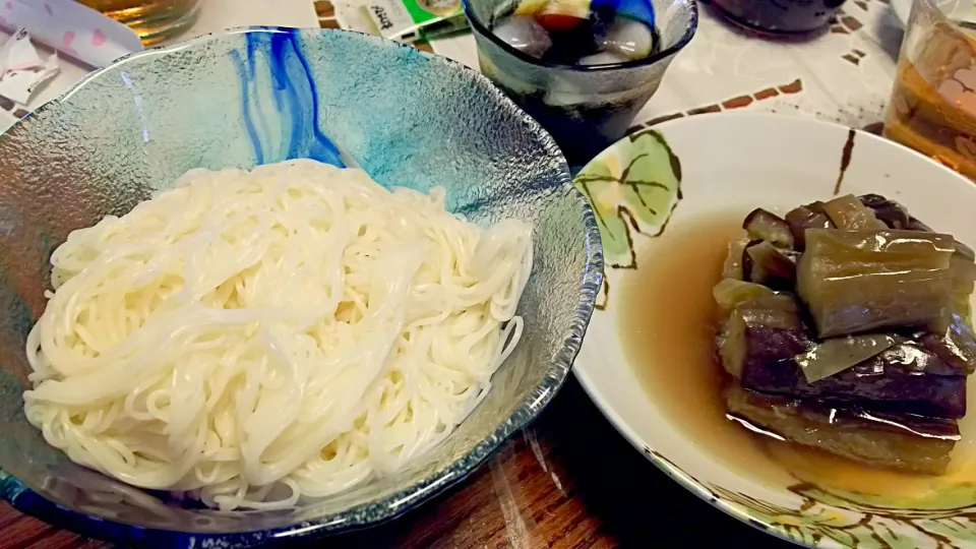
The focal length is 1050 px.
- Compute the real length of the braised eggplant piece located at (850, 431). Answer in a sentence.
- The length of the braised eggplant piece located at (850, 431) is about 7.5 centimetres.
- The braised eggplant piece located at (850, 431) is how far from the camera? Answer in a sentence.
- From where the picture was taken, the braised eggplant piece located at (850, 431) is about 34.4 centimetres away.
